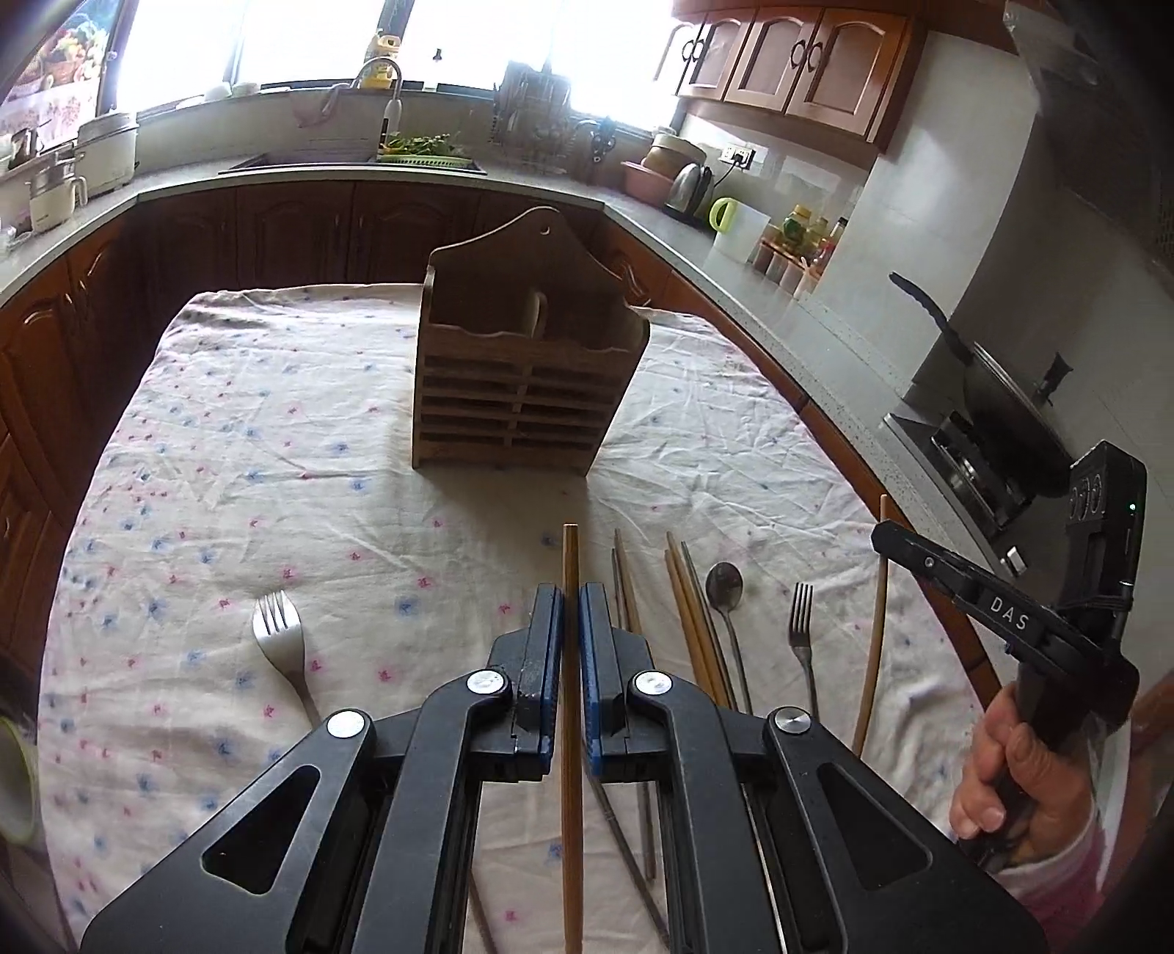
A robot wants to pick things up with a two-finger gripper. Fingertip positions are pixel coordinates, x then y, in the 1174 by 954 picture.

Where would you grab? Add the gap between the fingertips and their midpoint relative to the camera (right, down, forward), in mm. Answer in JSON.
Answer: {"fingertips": [[779, 599], [815, 606]], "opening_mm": 41, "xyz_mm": [190, 99, 325]}

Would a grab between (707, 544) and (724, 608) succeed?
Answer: No

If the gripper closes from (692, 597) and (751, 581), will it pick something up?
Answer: Yes

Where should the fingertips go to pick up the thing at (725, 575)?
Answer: [[694, 588], [745, 581]]

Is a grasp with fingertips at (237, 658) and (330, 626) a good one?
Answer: Yes

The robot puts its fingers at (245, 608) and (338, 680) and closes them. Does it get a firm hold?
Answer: No

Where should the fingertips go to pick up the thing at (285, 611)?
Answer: [[247, 660], [324, 630]]

